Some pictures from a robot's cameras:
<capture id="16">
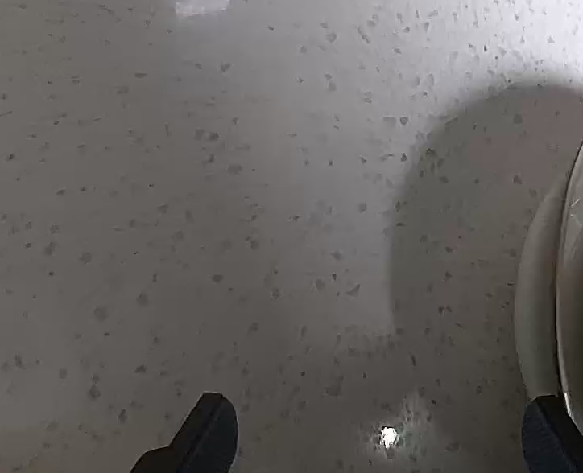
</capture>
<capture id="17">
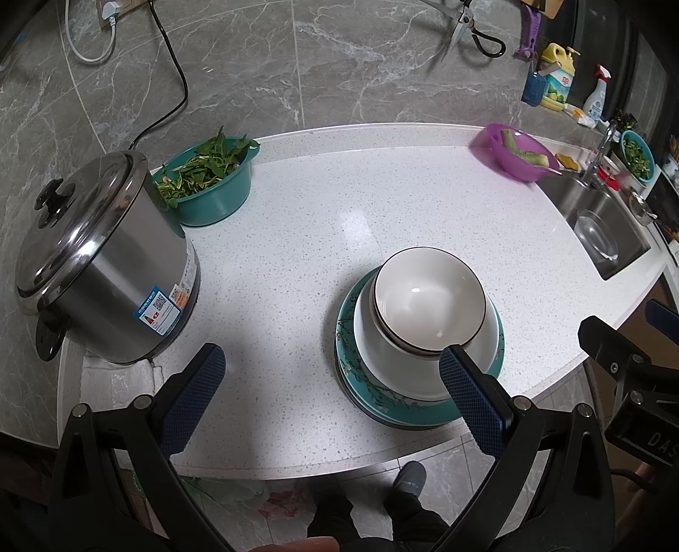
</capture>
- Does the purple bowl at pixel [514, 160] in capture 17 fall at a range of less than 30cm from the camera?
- No.
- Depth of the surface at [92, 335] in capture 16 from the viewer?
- Somewhere near 16.6cm.
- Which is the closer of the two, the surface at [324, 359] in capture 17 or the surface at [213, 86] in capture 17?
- It's the surface at [324, 359] in capture 17.
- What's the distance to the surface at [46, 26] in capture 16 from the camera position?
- 18.4cm, roughly.
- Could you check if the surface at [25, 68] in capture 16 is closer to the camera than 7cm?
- No.
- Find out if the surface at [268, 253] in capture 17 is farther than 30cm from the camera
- Yes.
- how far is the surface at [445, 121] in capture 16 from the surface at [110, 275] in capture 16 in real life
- About 14.7cm, straight-line.
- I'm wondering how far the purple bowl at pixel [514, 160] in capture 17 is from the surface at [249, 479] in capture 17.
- Approximately 87.7cm.
